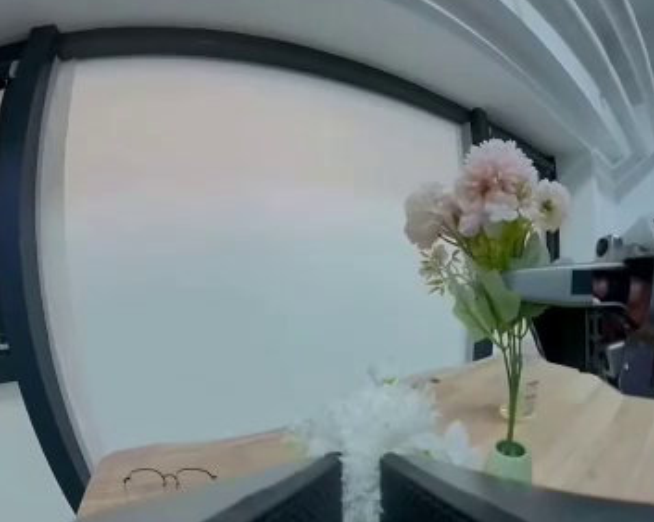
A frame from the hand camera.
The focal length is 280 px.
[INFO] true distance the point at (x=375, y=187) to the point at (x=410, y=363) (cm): 72.8
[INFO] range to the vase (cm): 16.3
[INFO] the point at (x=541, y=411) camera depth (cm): 40.0
